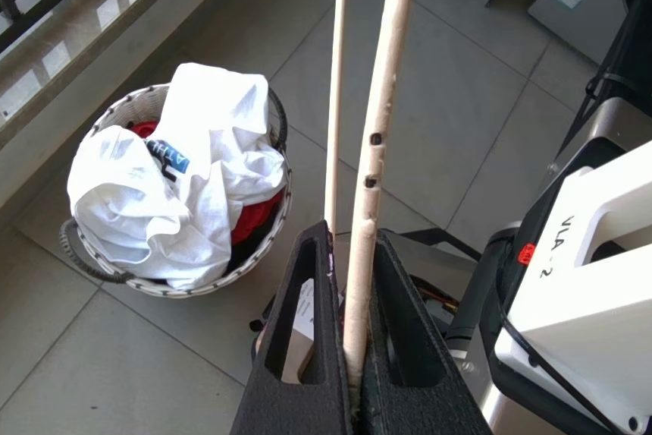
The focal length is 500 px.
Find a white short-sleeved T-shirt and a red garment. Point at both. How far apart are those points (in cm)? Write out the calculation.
White short-sleeved T-shirt: pixel (174, 191), depth ≈ 75.9 cm
Red garment: pixel (258, 214), depth ≈ 81.2 cm
Offset in the image plane ≈ 12.7 cm
Depth offset = 81.2 − 75.9 = 5.3 cm
Total distance = √(offset in the image plane² + depth offset²) = √(12.7² + 5.3²) = 13.8 cm
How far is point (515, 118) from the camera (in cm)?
140.6
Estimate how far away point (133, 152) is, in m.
0.729
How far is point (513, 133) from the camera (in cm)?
139.1
